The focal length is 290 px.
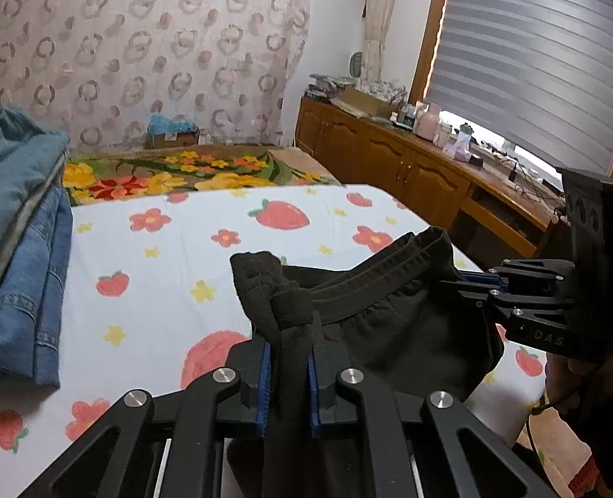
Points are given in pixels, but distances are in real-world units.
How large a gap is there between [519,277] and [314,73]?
6.998 ft

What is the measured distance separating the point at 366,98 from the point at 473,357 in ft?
5.79

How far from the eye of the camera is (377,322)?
145 mm

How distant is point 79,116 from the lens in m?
1.22

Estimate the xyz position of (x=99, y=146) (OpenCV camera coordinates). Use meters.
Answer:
(-1.277, -0.648, 1.402)

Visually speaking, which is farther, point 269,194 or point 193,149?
point 193,149

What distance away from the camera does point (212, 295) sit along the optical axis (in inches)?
9.44

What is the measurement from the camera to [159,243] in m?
0.28

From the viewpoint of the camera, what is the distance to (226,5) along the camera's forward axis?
127.4 cm

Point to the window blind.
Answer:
(531, 84)

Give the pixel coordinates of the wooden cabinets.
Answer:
[390,160]

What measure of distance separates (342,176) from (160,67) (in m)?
1.35

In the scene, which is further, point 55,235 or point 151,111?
point 151,111

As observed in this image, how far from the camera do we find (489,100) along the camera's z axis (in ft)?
4.17

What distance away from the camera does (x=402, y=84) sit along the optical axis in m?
1.68

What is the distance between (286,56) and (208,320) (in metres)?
2.00

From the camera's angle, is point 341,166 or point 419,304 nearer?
point 419,304

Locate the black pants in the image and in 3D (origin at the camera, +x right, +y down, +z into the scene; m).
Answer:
(395,338), at (0.048, 0.047, 0.146)

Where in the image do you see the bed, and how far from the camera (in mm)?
(183, 273), 251 mm

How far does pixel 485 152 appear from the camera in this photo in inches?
52.62

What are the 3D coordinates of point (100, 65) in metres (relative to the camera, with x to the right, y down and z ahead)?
(-1.163, -1.074, 1.113)
